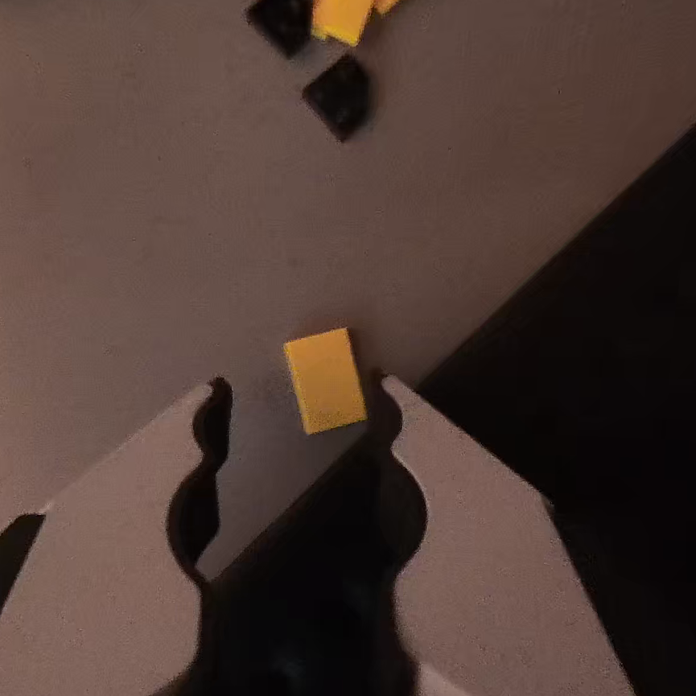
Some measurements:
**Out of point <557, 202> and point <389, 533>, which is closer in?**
point <389, 533>

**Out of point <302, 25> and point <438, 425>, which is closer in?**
point <438, 425>

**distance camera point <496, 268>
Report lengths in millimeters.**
178

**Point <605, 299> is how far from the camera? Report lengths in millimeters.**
162

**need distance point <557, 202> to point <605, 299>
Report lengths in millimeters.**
35

